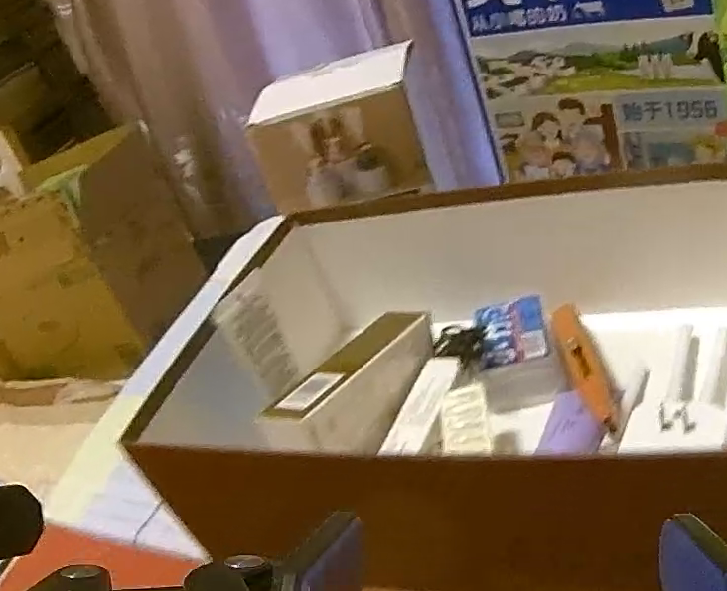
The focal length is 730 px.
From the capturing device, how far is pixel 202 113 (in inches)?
73.05

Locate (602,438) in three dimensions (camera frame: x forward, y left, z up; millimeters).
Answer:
(409, -137, -83)

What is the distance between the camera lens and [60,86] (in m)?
1.922

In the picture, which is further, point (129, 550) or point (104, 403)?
point (104, 403)

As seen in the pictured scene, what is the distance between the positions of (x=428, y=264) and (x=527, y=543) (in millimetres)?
271

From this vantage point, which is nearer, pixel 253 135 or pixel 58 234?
pixel 253 135

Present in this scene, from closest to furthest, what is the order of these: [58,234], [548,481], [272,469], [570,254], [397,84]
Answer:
[548,481] → [272,469] → [570,254] → [397,84] → [58,234]

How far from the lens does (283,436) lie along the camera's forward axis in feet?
1.356

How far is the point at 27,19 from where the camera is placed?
183.8 cm

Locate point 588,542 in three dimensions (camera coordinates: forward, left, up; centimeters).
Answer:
(30.7, -9.8, -11.0)

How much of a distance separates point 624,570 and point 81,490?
17.72 inches

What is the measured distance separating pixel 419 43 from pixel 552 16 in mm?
959

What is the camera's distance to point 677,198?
0.444 m

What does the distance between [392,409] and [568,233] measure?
16.8 centimetres

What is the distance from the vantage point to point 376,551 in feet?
1.222

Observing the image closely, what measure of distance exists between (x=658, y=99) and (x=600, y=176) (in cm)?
12.1

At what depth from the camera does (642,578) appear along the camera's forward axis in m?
0.314

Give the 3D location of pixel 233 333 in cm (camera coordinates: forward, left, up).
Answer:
(44.3, 7.8, -2.2)

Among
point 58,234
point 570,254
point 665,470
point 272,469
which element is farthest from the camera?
point 58,234

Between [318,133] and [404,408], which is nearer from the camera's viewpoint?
[404,408]

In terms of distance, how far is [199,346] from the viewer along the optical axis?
1.559 feet

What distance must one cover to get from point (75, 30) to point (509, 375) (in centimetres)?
184.1

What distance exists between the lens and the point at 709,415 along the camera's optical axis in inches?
14.55
